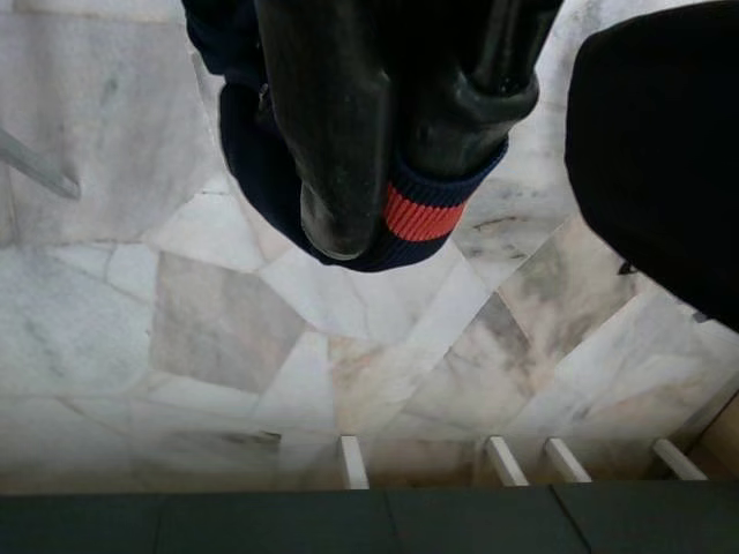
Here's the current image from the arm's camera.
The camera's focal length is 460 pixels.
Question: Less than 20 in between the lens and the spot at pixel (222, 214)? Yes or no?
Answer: No.

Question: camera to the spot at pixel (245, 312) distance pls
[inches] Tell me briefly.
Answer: The depth is 33.8 in.

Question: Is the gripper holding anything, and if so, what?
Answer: Yes, it is holding a piece of dark navy fabric with a red stripe on its ribbed band.

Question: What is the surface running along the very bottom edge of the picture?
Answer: It is a dark, flat strip with thin seams, like a row of tiles.

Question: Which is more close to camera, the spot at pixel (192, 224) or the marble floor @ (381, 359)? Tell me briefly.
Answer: The spot at pixel (192, 224) is closer.

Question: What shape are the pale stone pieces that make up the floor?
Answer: Irregular, angular polygons

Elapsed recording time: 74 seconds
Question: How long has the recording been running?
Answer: 74 seconds

